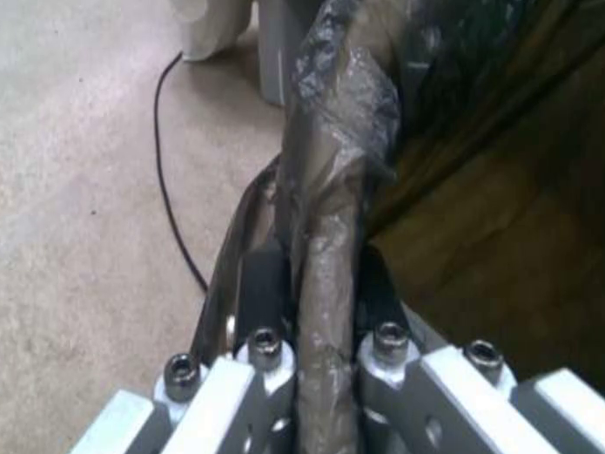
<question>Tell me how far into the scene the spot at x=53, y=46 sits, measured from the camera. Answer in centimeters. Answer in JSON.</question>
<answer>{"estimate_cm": 90}</answer>
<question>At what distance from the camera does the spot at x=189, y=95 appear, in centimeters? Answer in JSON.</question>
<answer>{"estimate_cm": 79}</answer>
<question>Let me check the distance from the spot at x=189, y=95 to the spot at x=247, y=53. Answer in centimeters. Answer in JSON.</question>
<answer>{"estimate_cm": 17}</answer>
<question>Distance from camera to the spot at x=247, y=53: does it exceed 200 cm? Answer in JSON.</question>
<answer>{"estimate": false}</answer>
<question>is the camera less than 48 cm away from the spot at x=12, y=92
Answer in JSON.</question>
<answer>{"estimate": false}</answer>
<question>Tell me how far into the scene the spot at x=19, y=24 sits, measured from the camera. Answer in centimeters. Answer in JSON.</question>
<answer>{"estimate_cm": 97}</answer>
